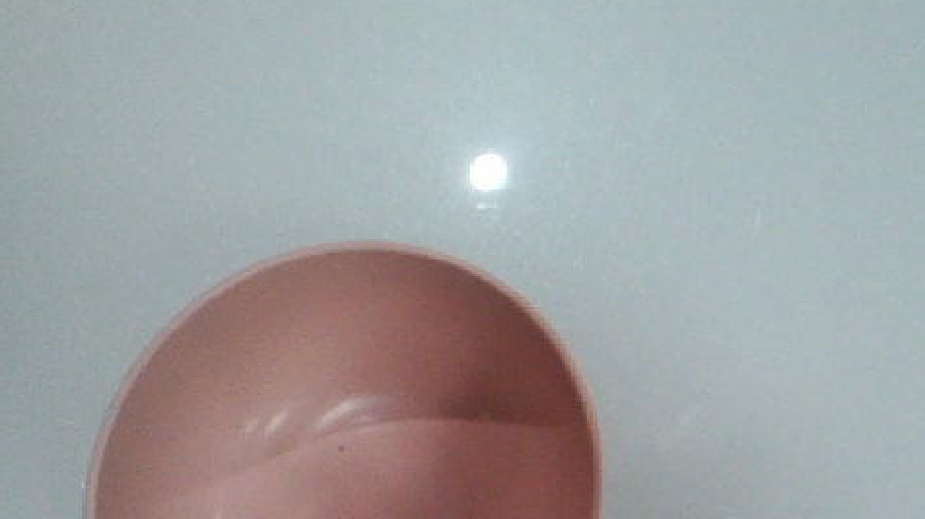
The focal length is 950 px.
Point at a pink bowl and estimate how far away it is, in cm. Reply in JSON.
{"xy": [360, 405], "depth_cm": 29.1}
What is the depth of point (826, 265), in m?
0.318
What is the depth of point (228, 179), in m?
0.342
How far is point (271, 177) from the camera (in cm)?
34.1
